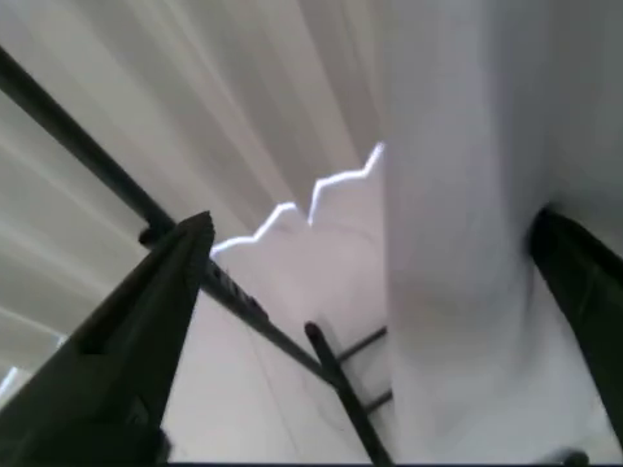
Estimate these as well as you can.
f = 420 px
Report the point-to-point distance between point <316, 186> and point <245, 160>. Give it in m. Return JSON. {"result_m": 0.28}
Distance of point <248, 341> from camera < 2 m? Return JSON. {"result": true}
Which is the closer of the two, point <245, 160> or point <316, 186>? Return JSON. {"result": "point <245, 160>"}
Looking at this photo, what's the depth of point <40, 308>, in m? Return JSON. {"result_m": 1.20}
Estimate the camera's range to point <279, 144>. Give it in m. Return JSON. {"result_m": 1.21}
